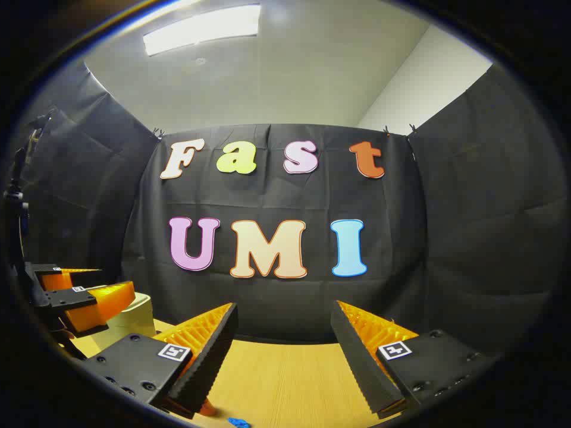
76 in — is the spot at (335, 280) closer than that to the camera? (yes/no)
Yes.
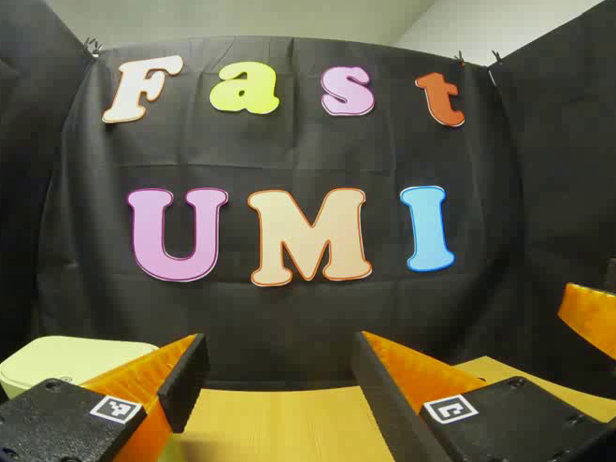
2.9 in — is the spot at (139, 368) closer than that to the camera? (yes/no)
No.
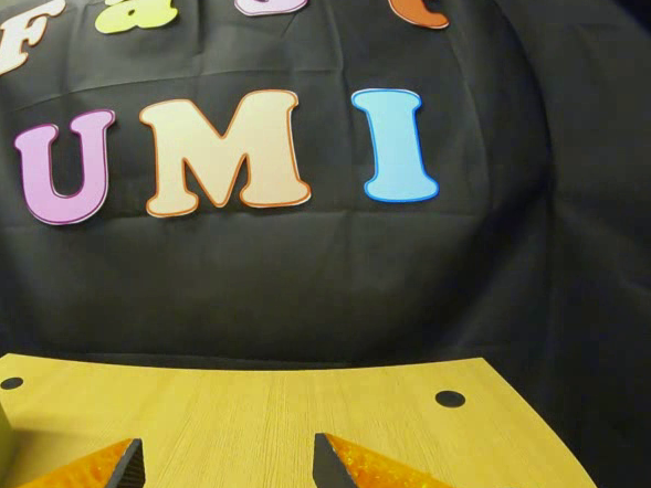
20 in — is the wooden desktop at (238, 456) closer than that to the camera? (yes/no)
Yes.
